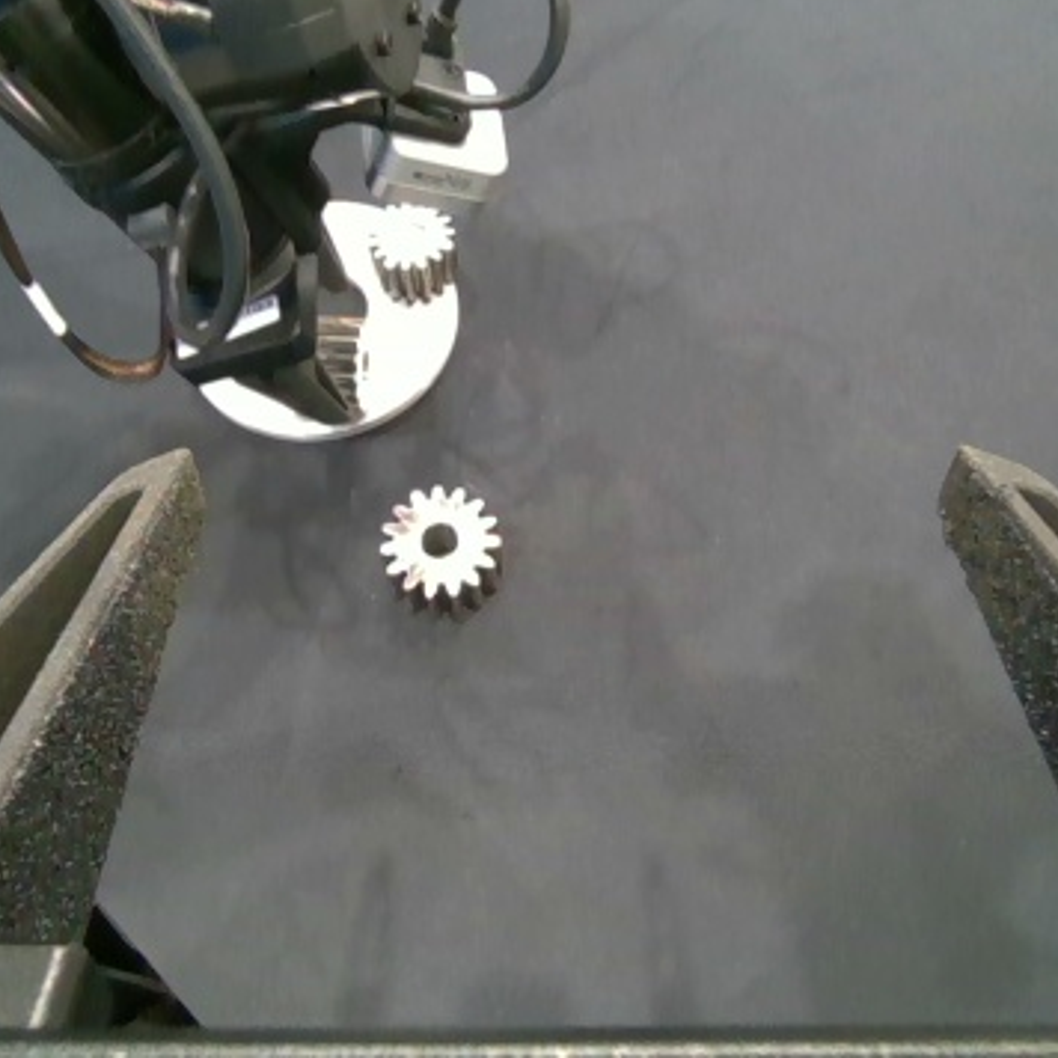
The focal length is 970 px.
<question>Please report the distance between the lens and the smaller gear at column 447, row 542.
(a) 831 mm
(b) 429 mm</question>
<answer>b</answer>
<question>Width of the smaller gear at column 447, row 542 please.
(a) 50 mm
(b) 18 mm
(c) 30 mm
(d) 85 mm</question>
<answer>a</answer>
